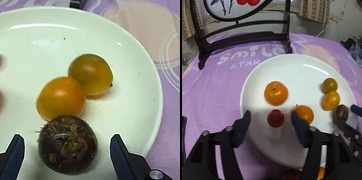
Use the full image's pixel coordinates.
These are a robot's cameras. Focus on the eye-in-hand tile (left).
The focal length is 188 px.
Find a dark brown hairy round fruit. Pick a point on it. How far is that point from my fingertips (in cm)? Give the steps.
Where the fingertips would meet: pixel (69, 142), depth ≈ 12.9 cm
Dark brown hairy round fruit: pixel (68, 145), depth ≈ 12.5 cm
Ahead = object depth - fingertip depth = 12.5 - 12.9 = -0.4 cm
Right of the fingertips ≈ -0.1 cm
Down from the fingertips ≈ 0.1 cm
Total distance = √(ahead² + right² + down²) = √((-0.4)² + (-0.1)² + 0.1²) = 0.4 cm
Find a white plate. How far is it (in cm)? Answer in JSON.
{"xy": [36, 29], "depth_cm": 24.8}
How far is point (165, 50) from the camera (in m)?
0.22
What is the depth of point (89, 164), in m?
0.12
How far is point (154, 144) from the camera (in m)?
0.15
